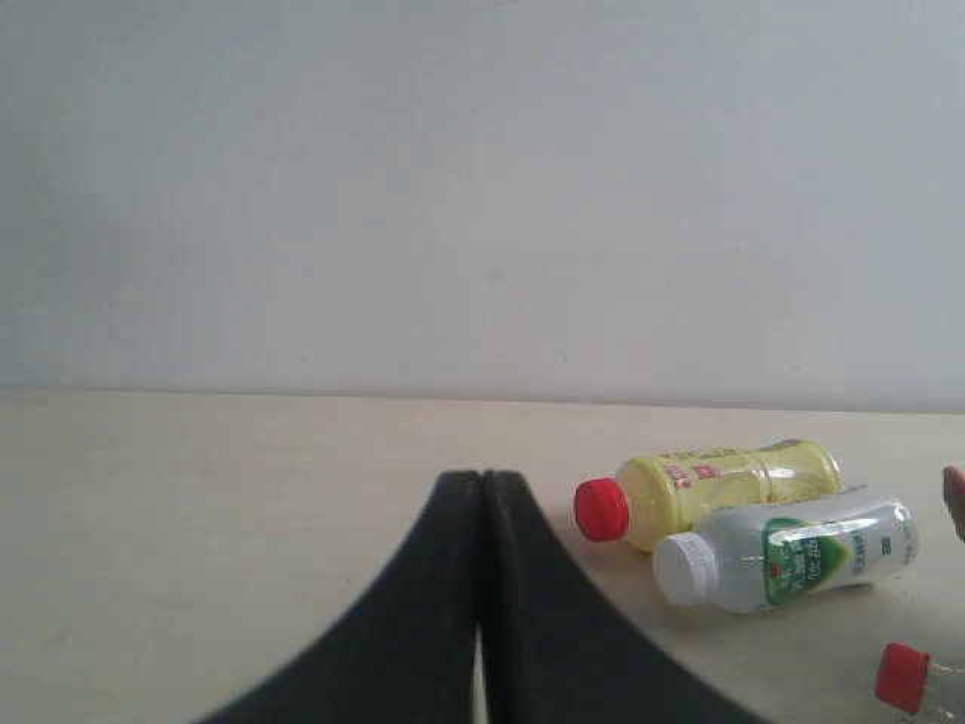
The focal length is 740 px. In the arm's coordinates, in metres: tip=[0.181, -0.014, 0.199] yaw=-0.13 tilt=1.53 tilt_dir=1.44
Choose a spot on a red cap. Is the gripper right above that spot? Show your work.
Red cap: pixel (603, 510)
Where the gripper would land: below the image
Gap right in the image ≈ 0.099 m
Gap up in the image ≈ 0.307 m
Image right, in the arm's axes = (cos(yaw), sin(yaw)) = (cos(-0.13), sin(-0.13)) = (0.992, -0.130)
Image up, in the arm's axes = (-sin(yaw), cos(yaw)) = (0.130, 0.992)
Move = gap right * image right + gap up * image up = 0.099 * (0.992, -0.130) + 0.307 * (0.130, 0.992) = (0.138, 0.292) m
Target = tip + move = (0.181, -0.014) + (0.138, 0.292) = (0.319, 0.278) m
Length of the move = sqrt(0.138^2 + 0.292^2) = 0.323 m
Lined up (within 0.02 m)? 0.323 >= 0.02, so no
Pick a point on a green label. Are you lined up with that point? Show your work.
Green label: pixel (792, 549)
Where the gripper would land: below the image
Gap right in the image ≈ 0.202 m
Gap up in the image ≈ 0.261 m
Image right, in the arm's axes = (cos(yaw), sin(yaw)) = (cos(-0.13), sin(-0.13)) = (0.992, -0.130)
Image up, in the arm's axes = (-sin(yaw), cos(yaw)) = (0.130, 0.992)
Move = gap right * image right + gap up * image up = 0.202 * (0.992, -0.130) + 0.261 * (0.130, 0.992) = (0.234, 0.233) m
Target = tip + move = (0.181, -0.014) + (0.234, 0.233) = (0.415, 0.219) m
Length of the move = sqrt(0.234^2 + 0.233^2) = 0.330 m
Lined up (within 0.02 m)? 0.330 >= 0.02, so no
